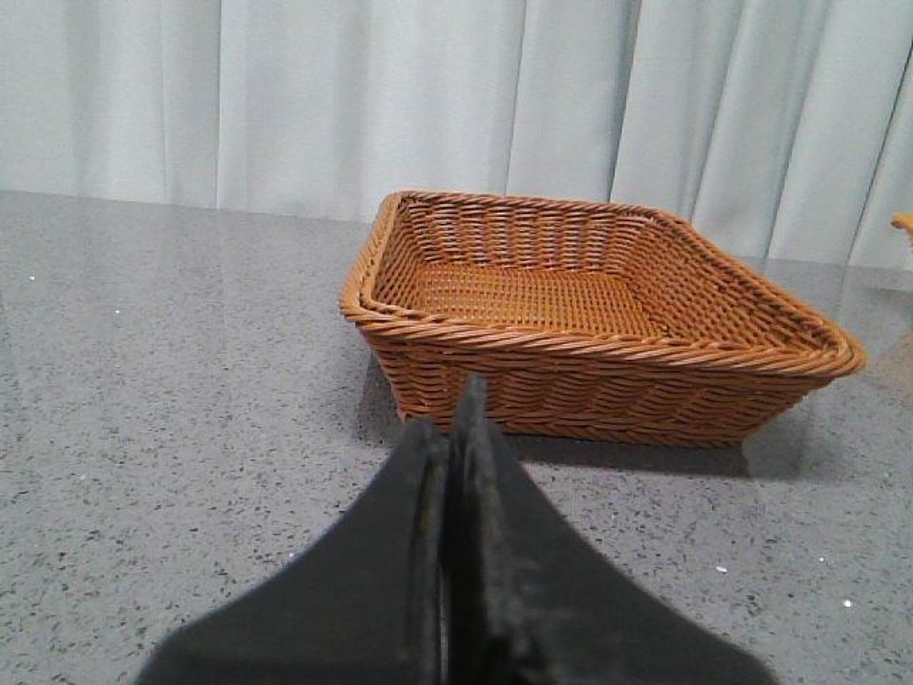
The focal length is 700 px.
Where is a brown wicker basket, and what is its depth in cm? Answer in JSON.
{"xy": [622, 356], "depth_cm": 29.2}
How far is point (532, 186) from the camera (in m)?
0.768
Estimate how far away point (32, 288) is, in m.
0.492
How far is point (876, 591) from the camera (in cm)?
26.1
